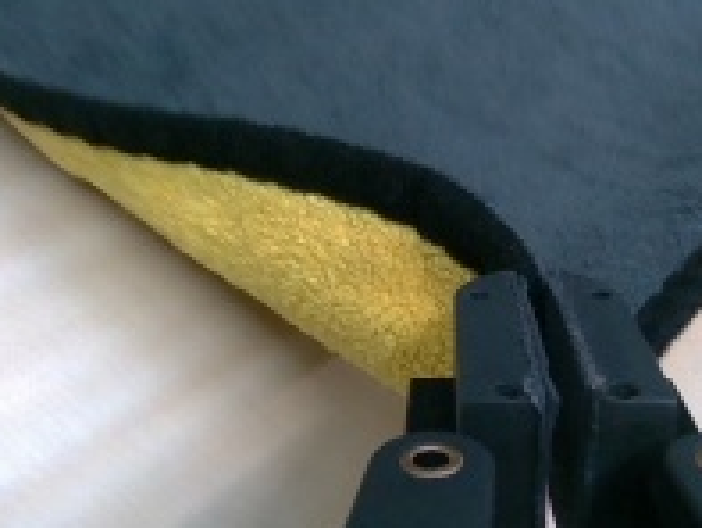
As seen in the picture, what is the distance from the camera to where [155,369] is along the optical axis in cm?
16.4

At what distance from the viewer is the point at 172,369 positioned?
6.49 inches

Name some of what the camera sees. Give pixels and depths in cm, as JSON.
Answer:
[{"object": "yellow underside", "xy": [297, 262], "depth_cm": 15.1}]

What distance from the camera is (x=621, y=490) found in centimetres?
7.5

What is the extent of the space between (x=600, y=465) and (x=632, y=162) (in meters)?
0.162

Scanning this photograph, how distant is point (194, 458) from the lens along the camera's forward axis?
0.505 feet

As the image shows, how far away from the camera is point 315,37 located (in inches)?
9.14

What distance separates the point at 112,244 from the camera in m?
0.181

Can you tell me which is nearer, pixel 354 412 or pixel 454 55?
pixel 354 412

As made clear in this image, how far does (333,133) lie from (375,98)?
21mm

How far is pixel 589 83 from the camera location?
0.241 meters

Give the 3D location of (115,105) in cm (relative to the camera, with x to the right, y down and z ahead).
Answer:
(-4.9, -3.3, 17.3)

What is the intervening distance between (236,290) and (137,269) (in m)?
0.022

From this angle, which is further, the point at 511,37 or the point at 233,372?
the point at 511,37

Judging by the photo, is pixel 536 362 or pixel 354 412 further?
pixel 354 412

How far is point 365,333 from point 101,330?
5.9 centimetres

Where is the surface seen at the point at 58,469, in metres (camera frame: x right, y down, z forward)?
(-0.052, 0.038, 0.149)

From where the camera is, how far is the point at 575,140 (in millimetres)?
222
